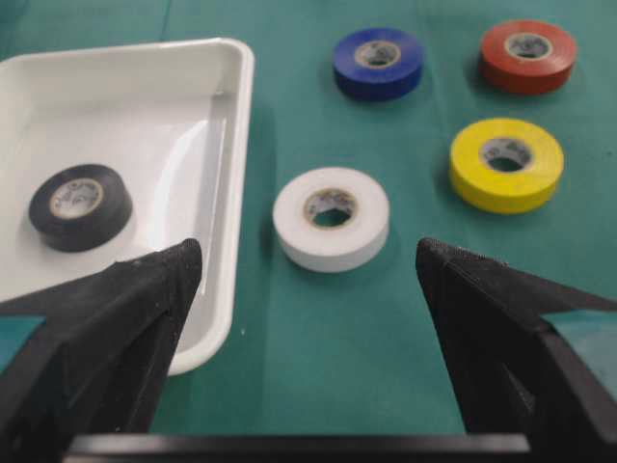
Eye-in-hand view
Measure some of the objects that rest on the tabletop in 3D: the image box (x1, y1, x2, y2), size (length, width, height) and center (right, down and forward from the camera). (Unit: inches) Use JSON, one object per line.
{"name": "white tape roll", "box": [274, 168, 389, 272], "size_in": [2.9, 2.9, 0.8], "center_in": [0.6, -0.3, 16.1]}
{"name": "yellow tape roll", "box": [449, 119, 564, 214], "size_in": [2.8, 2.8, 0.8], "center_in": [5.3, -1.7, 16.7]}

